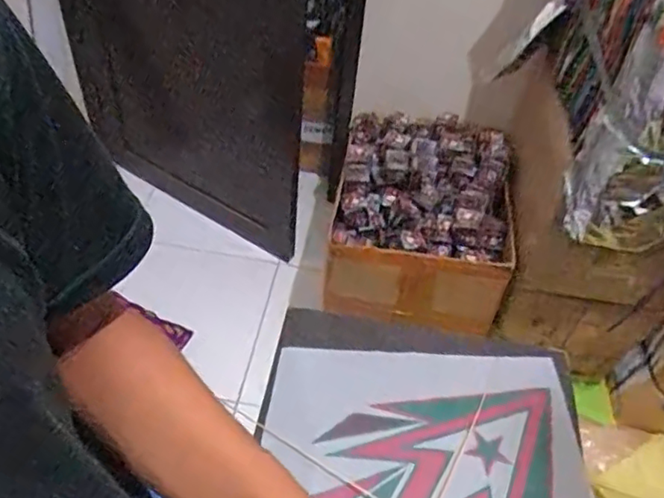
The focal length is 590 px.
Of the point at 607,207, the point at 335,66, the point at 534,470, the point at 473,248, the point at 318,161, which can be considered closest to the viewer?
the point at 534,470

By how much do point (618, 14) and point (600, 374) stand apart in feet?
3.254

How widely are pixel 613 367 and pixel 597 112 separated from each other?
0.790 meters

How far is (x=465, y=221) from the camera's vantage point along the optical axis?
141.8 cm

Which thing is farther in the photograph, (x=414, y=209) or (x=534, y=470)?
(x=414, y=209)

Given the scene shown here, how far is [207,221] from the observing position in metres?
2.020

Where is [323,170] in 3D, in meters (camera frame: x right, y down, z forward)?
(-0.031, -0.285, 2.144)

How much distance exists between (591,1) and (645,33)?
0.358 meters

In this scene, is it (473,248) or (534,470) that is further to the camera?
(473,248)

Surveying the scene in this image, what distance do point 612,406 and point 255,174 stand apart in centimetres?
125.8

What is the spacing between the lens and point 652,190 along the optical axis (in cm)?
100.5

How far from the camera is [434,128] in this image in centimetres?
164.1

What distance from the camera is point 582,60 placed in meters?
1.212

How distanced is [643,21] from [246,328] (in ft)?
4.670

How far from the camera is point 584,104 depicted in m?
1.215

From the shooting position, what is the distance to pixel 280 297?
6.323ft

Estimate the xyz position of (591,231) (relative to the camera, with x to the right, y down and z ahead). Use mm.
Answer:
(495, -33, 1130)

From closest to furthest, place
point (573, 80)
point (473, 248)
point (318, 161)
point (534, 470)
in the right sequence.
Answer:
1. point (534, 470)
2. point (573, 80)
3. point (473, 248)
4. point (318, 161)

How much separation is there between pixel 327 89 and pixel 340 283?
774 millimetres

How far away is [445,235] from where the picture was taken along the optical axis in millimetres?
1422

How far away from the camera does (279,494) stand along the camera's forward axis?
312 millimetres

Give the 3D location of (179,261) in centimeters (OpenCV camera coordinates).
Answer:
(-52.6, 4.2, 204.1)

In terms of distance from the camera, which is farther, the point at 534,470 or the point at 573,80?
the point at 573,80
